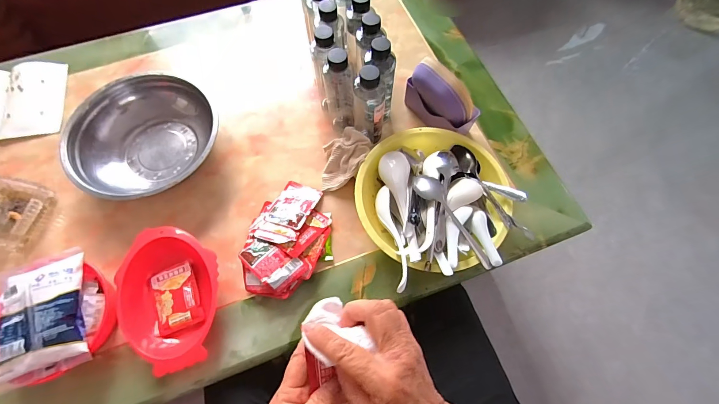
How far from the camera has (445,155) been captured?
576mm

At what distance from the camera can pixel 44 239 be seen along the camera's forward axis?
580 millimetres

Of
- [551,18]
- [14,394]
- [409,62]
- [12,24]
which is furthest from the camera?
[551,18]

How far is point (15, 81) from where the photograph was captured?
68.7cm

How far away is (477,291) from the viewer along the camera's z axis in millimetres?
1029

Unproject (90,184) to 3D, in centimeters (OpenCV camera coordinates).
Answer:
(-46.2, -3.1, 56.2)

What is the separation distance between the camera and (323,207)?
60.0 centimetres

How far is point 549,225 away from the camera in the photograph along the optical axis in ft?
1.904

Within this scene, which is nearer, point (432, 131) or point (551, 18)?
point (432, 131)

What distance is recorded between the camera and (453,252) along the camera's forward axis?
0.494m

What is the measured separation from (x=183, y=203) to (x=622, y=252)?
1.271 metres

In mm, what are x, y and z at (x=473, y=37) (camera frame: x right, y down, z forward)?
(483, -696, 1387)

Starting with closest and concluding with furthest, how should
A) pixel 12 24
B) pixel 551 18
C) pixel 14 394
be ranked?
pixel 14 394, pixel 12 24, pixel 551 18

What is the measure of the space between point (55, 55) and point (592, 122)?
152.5cm

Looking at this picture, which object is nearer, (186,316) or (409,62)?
(186,316)

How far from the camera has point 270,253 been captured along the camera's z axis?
20.73 inches

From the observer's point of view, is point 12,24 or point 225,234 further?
point 12,24

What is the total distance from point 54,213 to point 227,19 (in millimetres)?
550

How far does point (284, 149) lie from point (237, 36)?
1.246 feet

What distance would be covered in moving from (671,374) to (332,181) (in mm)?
1294

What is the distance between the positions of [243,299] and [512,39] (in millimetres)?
1451

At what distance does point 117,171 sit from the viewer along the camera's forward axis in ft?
1.974

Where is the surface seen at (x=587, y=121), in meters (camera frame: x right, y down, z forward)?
(0.788, -0.280, 1.134)
